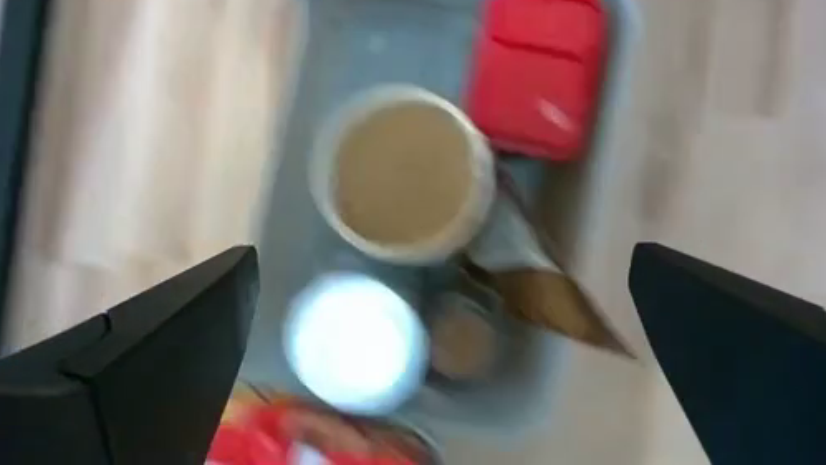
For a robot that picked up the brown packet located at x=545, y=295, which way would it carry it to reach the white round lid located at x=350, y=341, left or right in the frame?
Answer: Left.
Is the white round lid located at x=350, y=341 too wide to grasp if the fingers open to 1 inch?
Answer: Yes.
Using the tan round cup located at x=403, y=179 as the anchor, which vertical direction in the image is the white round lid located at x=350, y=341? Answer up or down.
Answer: Down.
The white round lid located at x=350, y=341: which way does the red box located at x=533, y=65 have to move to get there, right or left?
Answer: Left.
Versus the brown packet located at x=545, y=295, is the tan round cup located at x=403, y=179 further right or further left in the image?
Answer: Left.
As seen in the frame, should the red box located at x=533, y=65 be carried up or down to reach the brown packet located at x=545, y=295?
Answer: Down.
